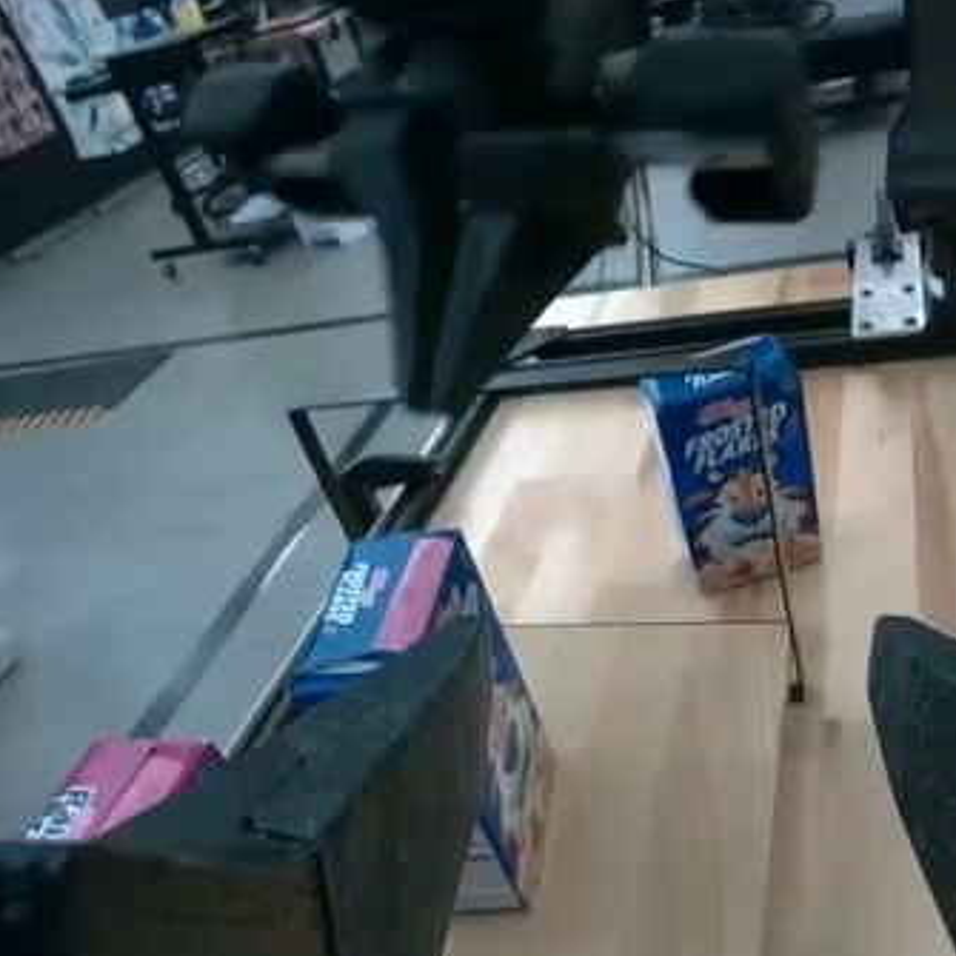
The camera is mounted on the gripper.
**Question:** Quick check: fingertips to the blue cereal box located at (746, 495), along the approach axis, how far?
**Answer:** approx. 35.1cm

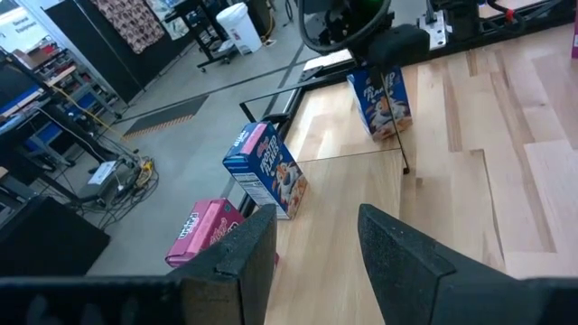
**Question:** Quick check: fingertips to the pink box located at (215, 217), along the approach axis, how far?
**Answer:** approx. 15.6cm

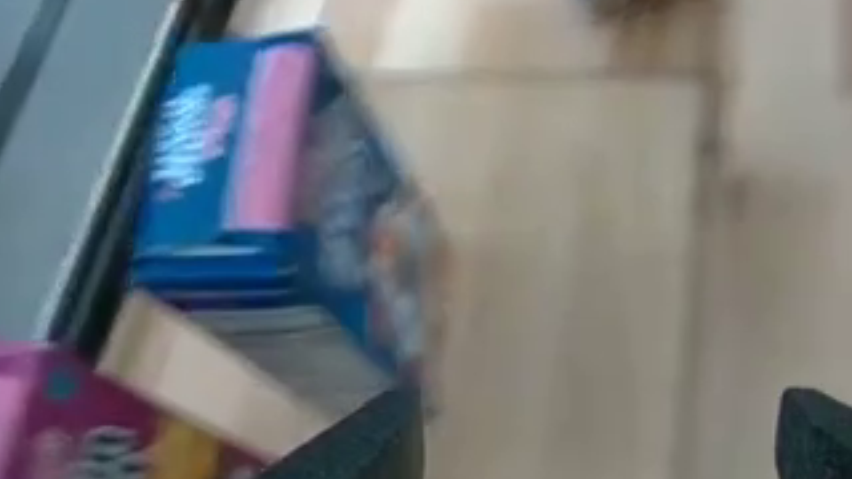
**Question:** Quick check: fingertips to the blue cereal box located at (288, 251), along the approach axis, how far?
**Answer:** approx. 9.4cm

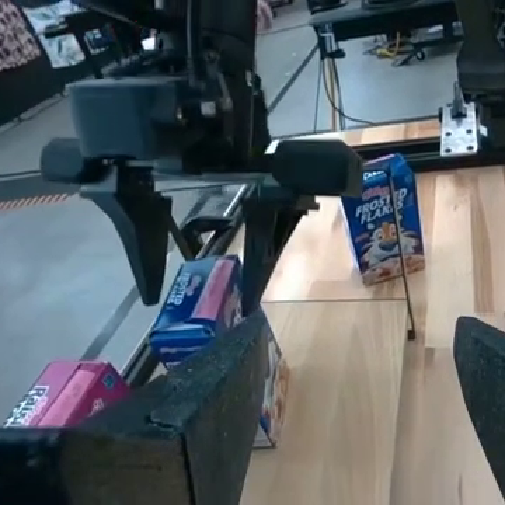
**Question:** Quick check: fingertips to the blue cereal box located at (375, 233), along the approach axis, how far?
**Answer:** approx. 34.2cm

